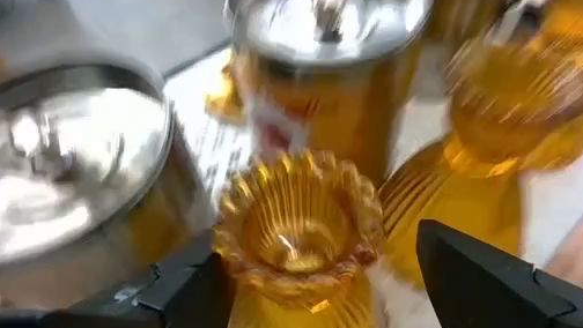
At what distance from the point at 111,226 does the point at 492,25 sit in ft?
0.634

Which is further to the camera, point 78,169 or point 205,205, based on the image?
point 205,205

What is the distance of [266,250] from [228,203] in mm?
14

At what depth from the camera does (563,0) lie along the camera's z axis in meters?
0.155

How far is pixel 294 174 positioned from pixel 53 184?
5.8 centimetres

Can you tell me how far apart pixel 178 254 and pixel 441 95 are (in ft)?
0.613

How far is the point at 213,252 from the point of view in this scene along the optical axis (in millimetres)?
82

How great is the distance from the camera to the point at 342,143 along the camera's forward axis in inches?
5.50

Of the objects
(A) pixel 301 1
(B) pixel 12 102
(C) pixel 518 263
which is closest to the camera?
(C) pixel 518 263

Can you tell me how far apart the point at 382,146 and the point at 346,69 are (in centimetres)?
4.6

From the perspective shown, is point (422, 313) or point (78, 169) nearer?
point (78, 169)

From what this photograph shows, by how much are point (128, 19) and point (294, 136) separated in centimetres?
248.6

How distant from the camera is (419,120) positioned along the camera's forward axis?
21.5cm

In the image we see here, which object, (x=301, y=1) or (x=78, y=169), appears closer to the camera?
(x=78, y=169)

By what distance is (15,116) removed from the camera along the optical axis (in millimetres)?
100

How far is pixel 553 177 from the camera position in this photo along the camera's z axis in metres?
0.182

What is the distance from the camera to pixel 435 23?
19.1cm

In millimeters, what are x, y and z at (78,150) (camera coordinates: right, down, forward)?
(-54, -3, 95)

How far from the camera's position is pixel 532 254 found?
159 millimetres

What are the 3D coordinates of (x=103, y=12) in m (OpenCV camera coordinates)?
(-1.151, -0.931, 2.331)

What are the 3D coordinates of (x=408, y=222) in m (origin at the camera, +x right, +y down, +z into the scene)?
(0.044, 0.022, 0.140)

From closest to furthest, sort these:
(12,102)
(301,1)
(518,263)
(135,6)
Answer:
(518,263), (12,102), (301,1), (135,6)

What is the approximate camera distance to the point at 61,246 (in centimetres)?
7.8
